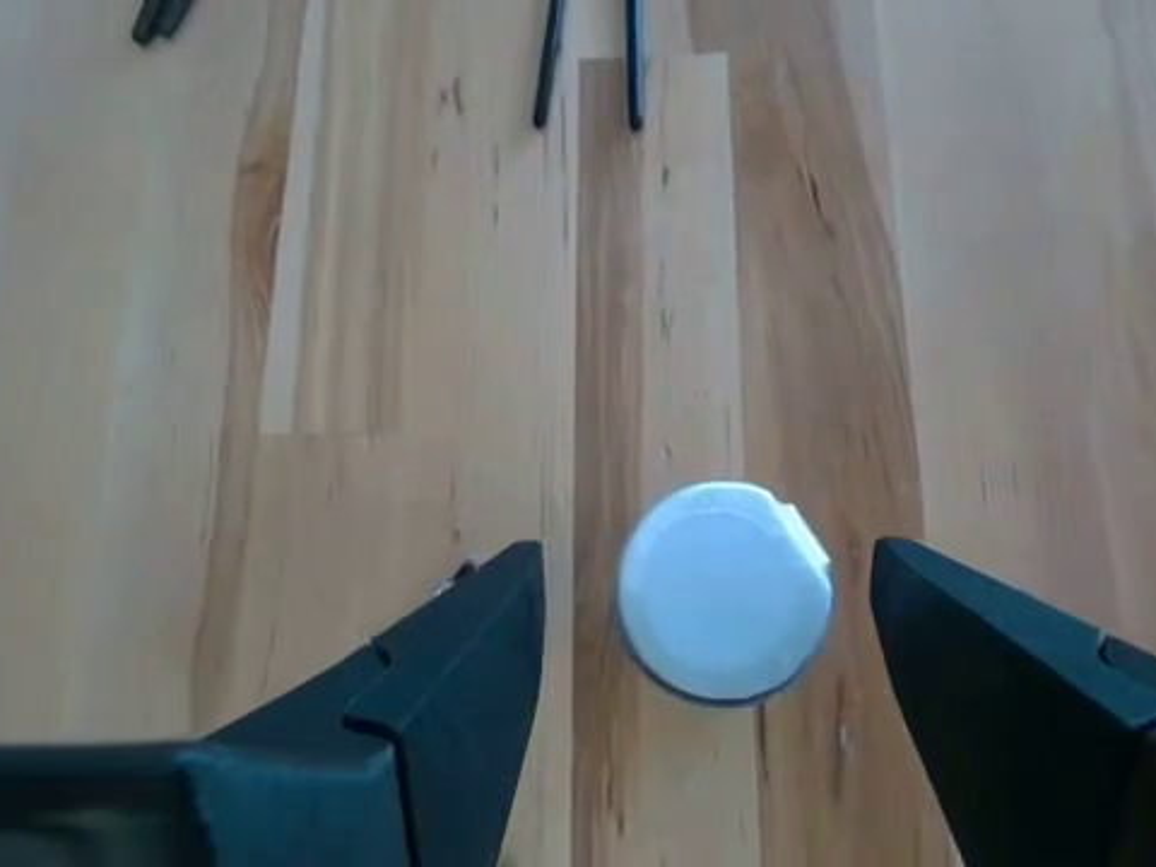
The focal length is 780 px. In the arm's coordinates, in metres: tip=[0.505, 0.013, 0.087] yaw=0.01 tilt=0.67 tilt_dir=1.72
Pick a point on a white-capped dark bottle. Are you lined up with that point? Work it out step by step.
White-capped dark bottle: pixel (728, 593)
Where the gripper would land, going straight down: (724, 564)
Error right in the picture ≈ 0.001 m
Error up in the picture ≈ -0.005 m
Picture right, in the arm's axes = (cos(yaw), sin(yaw)) = (cos(0.01), sin(0.01)) = (1.000, 0.010)
Picture up, in the arm's axes = (-sin(yaw), cos(yaw)) = (-0.010, 1.000)
Move = error right × picture right + error up × picture up = 0.001 × (1.000, 0.010) + (-0.005) × (-0.010, 1.000) = (0.001, -0.005) m
New position = tip + move = (0.505, 0.013) + (0.001, -0.005) = (0.506, 0.008) m
Length of the move = √(0.001² + (-0.005)²) = 0.005 m
Lined up (within 0.02 m)? 0.005 < 0.02, so yes
